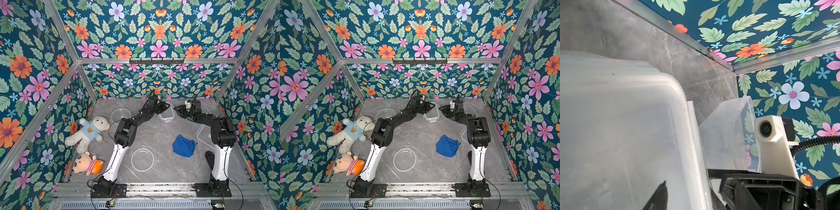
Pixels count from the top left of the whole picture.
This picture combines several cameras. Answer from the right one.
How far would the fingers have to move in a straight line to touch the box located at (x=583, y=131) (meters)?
0.104 m
